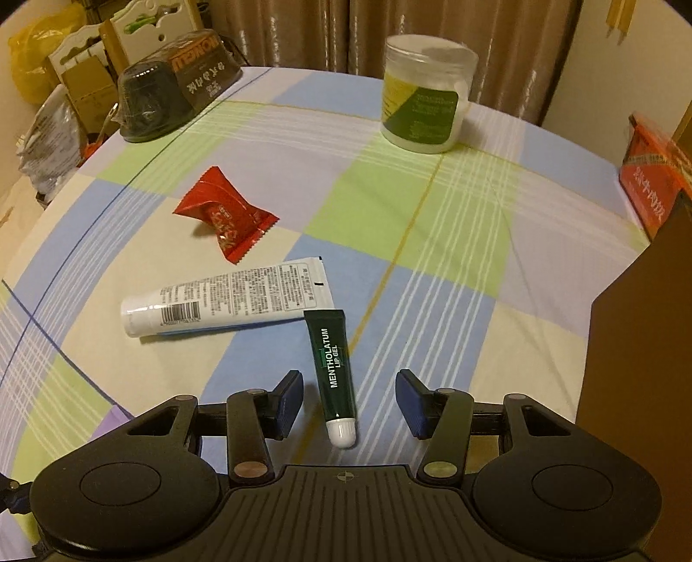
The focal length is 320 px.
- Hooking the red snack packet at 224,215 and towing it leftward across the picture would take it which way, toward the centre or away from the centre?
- Away from the centre
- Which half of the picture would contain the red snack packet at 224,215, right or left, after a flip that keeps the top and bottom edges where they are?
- Right
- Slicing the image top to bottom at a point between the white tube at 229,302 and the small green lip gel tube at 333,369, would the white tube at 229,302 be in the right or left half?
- Left
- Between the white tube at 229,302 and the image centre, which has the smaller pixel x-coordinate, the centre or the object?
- The object
